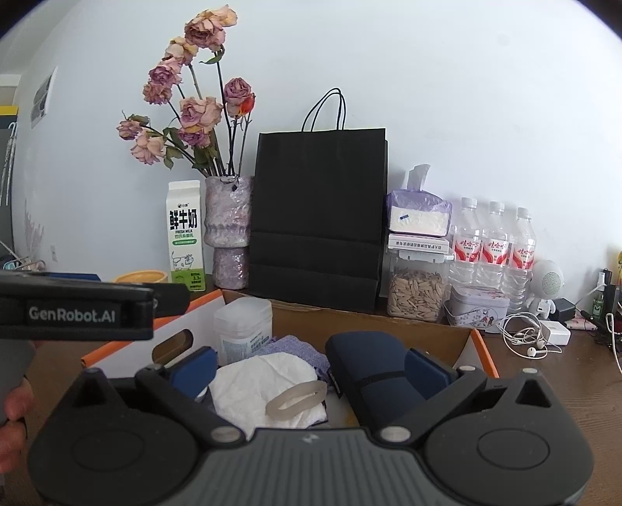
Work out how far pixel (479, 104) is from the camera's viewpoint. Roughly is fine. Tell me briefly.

18 inches.

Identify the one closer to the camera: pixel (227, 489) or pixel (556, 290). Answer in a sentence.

That's pixel (227, 489).

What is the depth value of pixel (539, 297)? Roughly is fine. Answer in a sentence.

Its depth is about 18 inches.

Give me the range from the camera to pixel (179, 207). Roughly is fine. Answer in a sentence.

It's 21 inches away.

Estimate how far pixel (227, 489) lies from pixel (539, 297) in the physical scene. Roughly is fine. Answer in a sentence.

I get 26 inches.

